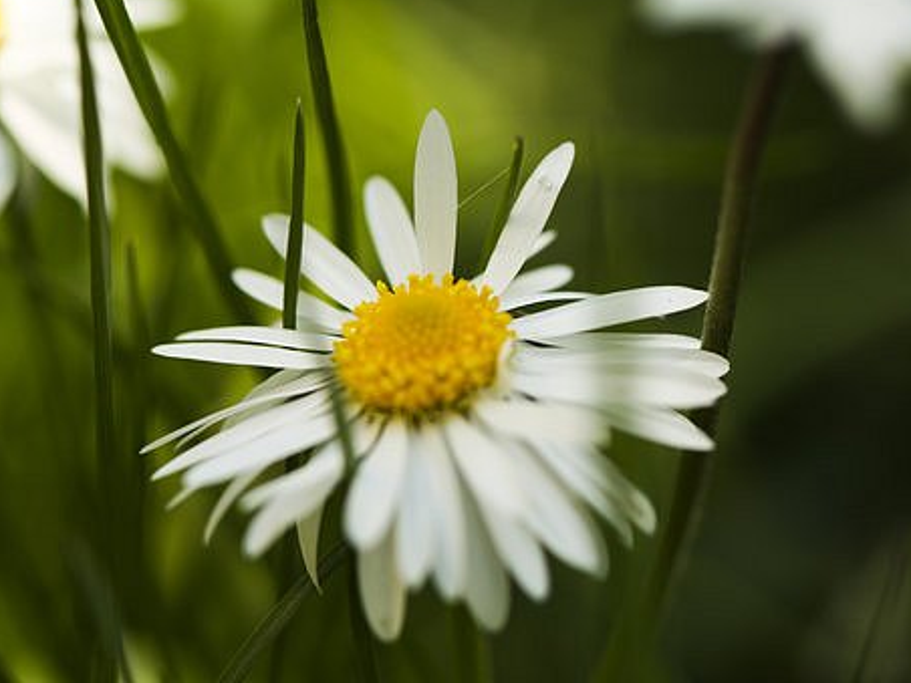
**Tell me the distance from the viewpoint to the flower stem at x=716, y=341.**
105 mm

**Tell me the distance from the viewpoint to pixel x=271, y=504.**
91 mm

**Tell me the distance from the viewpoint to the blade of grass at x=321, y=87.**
109 mm

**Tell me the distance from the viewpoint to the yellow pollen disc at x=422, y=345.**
101 mm

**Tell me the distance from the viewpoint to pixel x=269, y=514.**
90 mm

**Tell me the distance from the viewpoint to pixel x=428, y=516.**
92 mm

